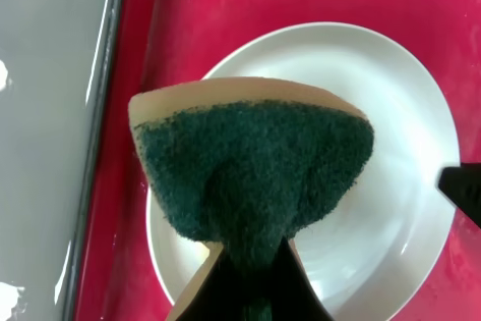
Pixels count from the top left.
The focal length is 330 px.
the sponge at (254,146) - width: 5 centimetres.
